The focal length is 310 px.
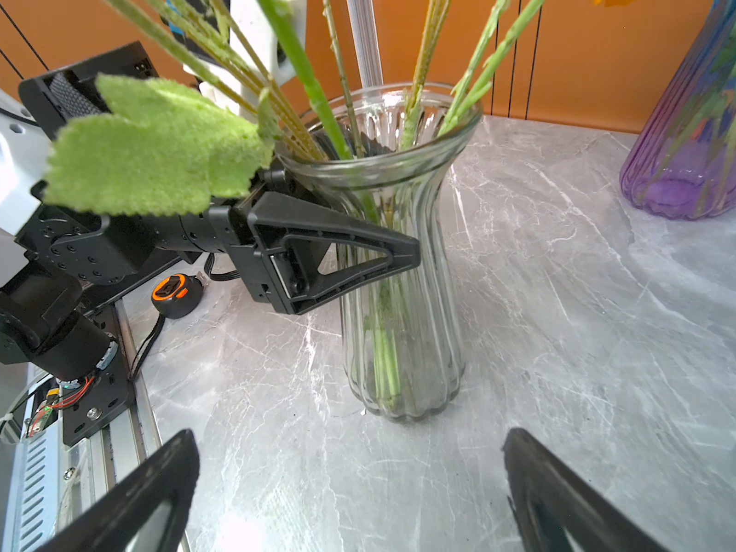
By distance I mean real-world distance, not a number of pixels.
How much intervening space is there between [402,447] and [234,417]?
16.3 cm

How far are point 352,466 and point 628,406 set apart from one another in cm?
21.4

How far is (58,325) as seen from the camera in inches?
12.22

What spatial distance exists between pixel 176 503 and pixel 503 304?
1.012 ft

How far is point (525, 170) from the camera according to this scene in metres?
0.475

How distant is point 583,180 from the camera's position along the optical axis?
17.02 inches

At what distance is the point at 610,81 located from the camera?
19.63 inches

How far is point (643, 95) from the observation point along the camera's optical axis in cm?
48.2

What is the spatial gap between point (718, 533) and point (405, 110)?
0.944 ft

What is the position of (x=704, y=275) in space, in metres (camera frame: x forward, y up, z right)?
(0.306, 0.001, 0.310)

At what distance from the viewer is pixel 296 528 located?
23.1cm

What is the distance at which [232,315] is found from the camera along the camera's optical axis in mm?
390

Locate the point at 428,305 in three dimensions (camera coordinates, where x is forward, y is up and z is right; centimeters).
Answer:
(20.7, -1.8, 3.9)

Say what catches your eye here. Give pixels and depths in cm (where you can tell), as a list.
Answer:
- clear ribbed glass vase (401,296)
- purple-blue vase (707,120): 30.7 cm

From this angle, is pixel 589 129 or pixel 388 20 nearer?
pixel 589 129

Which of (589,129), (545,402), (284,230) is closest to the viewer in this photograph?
(284,230)

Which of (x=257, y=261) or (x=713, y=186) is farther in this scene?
(x=713, y=186)

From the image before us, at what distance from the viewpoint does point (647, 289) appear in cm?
30.7
